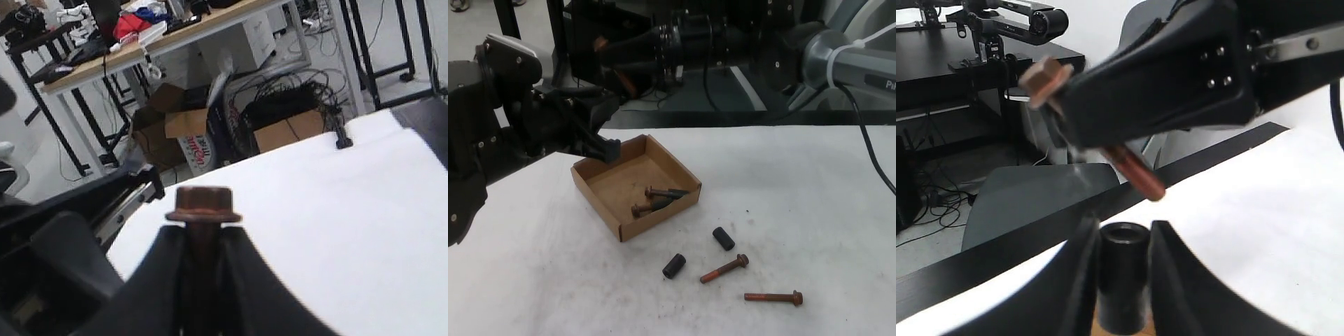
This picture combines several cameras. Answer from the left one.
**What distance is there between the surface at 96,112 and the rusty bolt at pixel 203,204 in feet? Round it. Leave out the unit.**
10

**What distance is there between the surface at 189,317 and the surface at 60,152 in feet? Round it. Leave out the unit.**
11

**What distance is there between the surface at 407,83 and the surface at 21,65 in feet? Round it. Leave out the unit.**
7

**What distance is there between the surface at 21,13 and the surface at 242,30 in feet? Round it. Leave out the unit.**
5

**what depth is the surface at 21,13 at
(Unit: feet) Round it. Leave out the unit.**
8

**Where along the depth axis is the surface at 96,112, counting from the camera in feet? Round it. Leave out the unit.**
10

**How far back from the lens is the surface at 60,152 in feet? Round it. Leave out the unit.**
11

